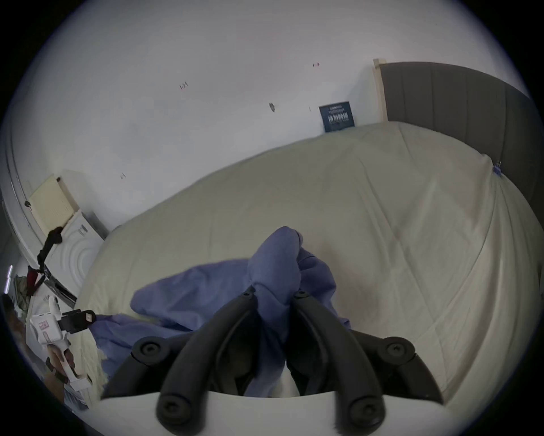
the spot at pixel (154,108) distance from lens = 53.0cm
the spot at pixel (372,203) camera distance = 25.4cm
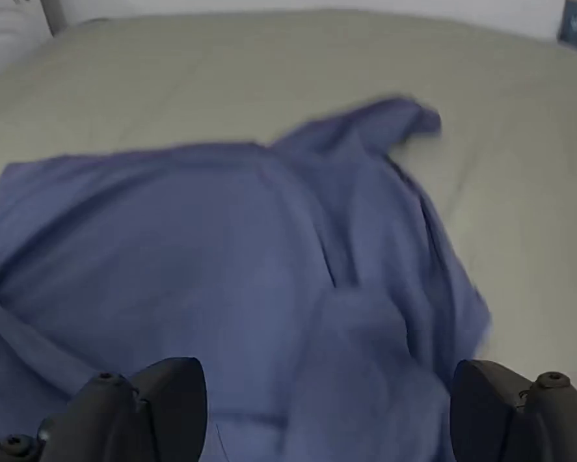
the spot at pixel (53,274) distance from lens = 32.8cm
the spot at pixel (159,316) camera distance = 26.7cm
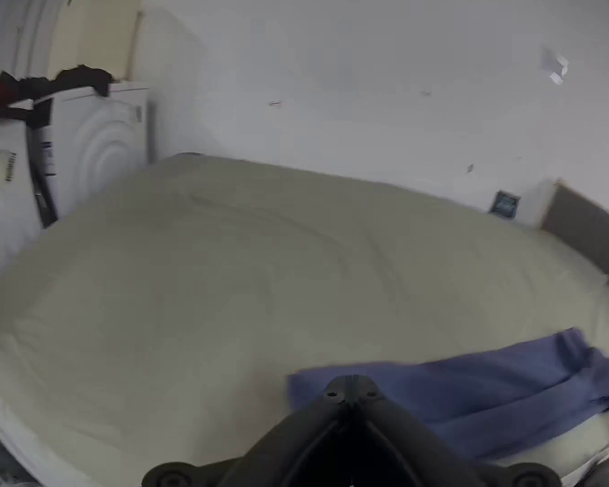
the spot at pixel (426,66) distance from lens = 79.8cm
the spot at pixel (266,121) camera distance = 109.4cm
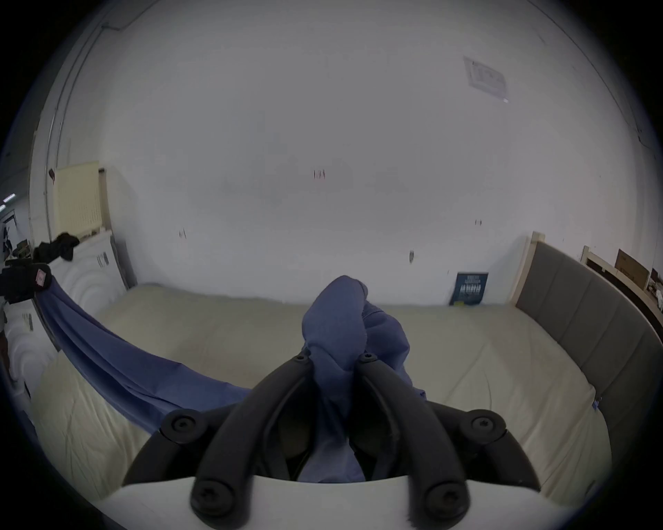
the spot at pixel (178,208) distance from lens = 67.2cm
the spot at pixel (456,270) camera distance = 68.3cm
